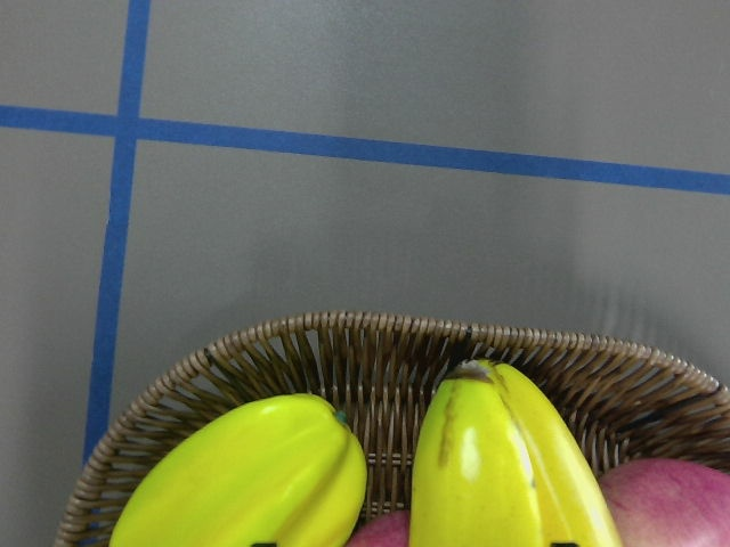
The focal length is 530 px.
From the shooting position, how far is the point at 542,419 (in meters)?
0.18

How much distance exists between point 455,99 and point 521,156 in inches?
1.68

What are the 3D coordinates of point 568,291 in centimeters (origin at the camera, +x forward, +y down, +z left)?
(25.8, 1.0, -10.0)

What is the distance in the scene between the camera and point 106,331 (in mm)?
247

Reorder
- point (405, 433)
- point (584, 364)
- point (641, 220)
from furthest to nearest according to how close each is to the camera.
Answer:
point (641, 220), point (405, 433), point (584, 364)

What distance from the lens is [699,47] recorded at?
0.26m

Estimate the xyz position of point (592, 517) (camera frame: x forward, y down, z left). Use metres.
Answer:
(0.167, 0.079, -0.073)

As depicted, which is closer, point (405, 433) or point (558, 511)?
point (558, 511)

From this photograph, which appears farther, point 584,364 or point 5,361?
point 5,361

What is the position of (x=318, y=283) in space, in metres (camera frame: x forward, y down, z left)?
(0.252, 0.006, 0.022)

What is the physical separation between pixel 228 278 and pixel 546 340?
0.14m

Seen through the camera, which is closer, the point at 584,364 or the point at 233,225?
the point at 584,364

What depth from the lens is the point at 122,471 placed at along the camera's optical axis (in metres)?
0.21

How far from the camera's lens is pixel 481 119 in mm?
257

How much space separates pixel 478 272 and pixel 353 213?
67 millimetres

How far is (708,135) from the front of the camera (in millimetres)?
263

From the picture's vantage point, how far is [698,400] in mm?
217

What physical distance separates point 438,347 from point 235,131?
0.454ft

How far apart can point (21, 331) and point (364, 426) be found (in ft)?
0.54

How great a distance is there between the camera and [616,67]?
26.1 cm

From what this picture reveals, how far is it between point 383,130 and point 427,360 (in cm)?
11.2

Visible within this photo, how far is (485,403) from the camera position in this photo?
0.18 metres

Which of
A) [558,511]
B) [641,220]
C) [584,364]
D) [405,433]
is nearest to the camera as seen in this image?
[558,511]
